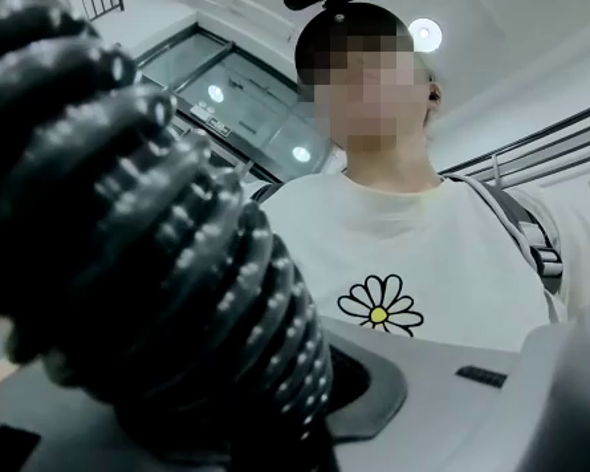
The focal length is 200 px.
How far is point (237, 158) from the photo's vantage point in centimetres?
256.9

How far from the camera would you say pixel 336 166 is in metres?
3.025

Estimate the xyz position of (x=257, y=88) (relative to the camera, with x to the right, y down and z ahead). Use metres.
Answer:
(-0.577, -2.660, 2.998)

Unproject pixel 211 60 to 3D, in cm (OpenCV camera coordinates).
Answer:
(-132.1, -304.5, 249.1)

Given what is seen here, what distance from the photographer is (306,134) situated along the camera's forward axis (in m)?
3.325

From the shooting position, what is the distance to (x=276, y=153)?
3.030 metres

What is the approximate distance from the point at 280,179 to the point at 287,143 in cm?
85.2

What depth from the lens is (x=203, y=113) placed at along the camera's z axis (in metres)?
2.306

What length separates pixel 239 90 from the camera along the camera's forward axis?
9.333ft

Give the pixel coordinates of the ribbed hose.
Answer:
(101, 214)

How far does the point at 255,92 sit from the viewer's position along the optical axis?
9.754 feet

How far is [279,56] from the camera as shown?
2.781 m

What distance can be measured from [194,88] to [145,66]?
40.32 inches
